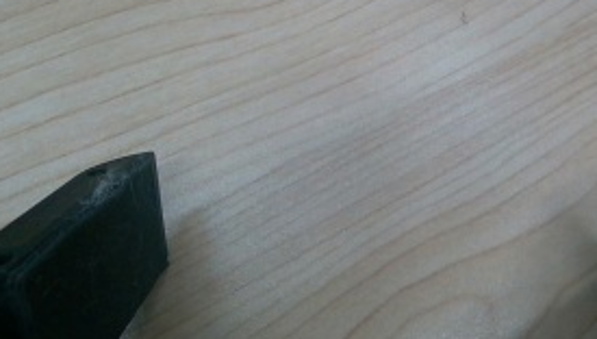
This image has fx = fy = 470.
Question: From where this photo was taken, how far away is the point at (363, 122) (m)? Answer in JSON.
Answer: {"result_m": 0.11}

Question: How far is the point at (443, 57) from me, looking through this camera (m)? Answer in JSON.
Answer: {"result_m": 0.11}

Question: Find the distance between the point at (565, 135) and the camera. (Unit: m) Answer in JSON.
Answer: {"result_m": 0.10}

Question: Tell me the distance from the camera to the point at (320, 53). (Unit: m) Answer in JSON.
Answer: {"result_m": 0.12}

